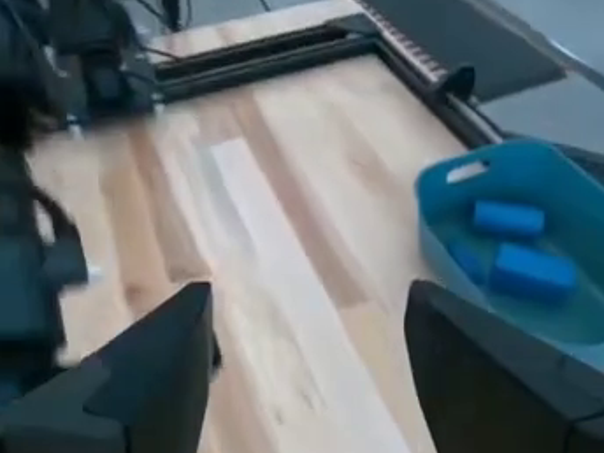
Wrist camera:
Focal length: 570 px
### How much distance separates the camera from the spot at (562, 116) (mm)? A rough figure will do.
2219 mm

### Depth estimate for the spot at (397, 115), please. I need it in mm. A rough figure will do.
715 mm

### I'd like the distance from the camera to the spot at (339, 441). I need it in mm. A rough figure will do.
434 mm

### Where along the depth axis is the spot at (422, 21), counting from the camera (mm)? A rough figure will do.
2734 mm

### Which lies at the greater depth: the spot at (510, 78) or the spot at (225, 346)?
the spot at (510, 78)

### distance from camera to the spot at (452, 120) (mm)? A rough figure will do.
695 mm

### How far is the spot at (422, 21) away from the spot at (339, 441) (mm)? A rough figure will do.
2625 mm

